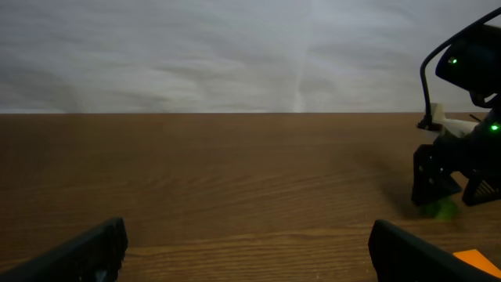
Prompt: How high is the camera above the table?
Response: 25.4 cm

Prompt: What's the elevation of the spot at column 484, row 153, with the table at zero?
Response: 12.4 cm

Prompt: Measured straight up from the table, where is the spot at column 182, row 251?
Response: 0.0 cm

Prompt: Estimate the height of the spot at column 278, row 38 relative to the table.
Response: 18.6 cm

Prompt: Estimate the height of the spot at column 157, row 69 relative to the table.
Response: 10.6 cm

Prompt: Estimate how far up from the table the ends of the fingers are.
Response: 17.6 cm

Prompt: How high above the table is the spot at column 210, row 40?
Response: 17.4 cm

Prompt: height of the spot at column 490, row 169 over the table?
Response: 11.0 cm

